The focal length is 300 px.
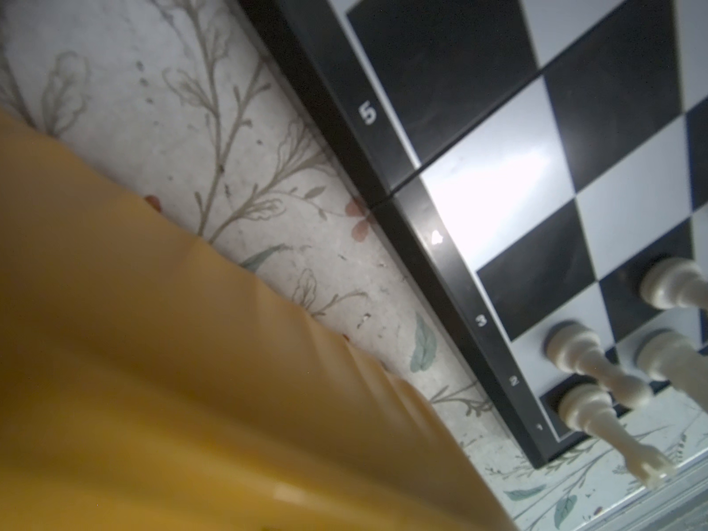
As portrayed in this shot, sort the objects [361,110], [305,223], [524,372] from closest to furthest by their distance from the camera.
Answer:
[361,110] < [305,223] < [524,372]

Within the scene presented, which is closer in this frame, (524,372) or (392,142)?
(392,142)

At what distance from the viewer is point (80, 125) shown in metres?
0.062

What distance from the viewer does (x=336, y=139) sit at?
0.064 meters

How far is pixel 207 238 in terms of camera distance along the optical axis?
78 millimetres

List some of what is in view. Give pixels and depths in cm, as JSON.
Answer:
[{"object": "square black-and-silver chequered chessboard", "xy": [409, 220], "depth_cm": 7.5}]

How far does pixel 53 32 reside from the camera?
0.055 m

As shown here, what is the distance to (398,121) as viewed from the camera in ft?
0.215

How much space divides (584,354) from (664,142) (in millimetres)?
58

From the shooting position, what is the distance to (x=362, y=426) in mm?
61

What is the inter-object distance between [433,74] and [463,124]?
0.013 meters

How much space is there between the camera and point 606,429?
0.110m

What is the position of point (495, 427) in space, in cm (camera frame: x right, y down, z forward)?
(6.6, 7.1, 14.6)

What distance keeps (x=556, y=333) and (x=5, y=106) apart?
157 mm

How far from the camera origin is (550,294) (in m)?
0.097

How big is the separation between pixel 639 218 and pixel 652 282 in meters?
0.022

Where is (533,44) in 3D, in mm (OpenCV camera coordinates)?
(38, -44, 67)

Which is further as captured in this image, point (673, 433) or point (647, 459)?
point (673, 433)
